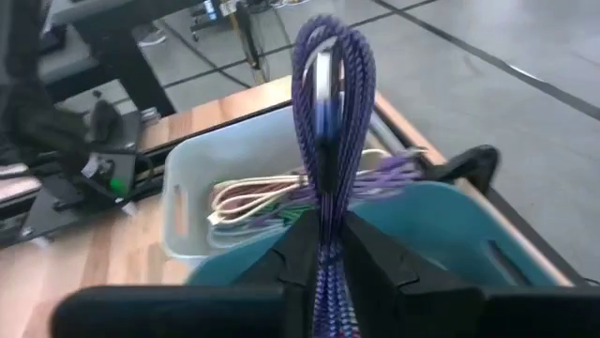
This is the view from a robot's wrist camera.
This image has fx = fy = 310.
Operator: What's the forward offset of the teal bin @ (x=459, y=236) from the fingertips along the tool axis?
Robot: 8.3 cm or so.
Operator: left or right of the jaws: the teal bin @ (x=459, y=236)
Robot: Going by the photo, right.
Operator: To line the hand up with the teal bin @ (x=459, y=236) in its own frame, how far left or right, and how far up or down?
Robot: It's 9.8 cm right and 5.9 cm down.
